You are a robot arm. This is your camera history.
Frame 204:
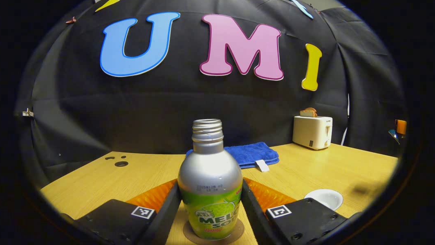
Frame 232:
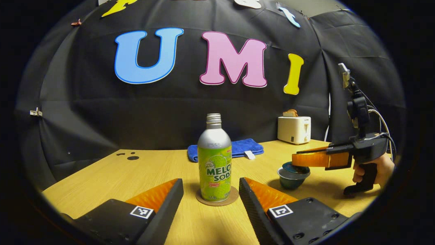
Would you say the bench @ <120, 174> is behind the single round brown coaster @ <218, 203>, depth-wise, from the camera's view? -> Yes
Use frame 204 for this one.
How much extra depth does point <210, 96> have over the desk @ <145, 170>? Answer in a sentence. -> Point <210, 96> sits deeper in the scene than the desk @ <145, 170>, by 111 mm.
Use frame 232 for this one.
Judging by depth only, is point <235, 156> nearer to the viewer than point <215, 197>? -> No
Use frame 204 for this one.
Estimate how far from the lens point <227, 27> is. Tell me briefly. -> Judging by eye, point <227, 27> is 382 mm from the camera.
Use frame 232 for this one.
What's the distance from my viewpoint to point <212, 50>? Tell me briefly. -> Point <212, 50> lies at roughly 519 mm from the camera.
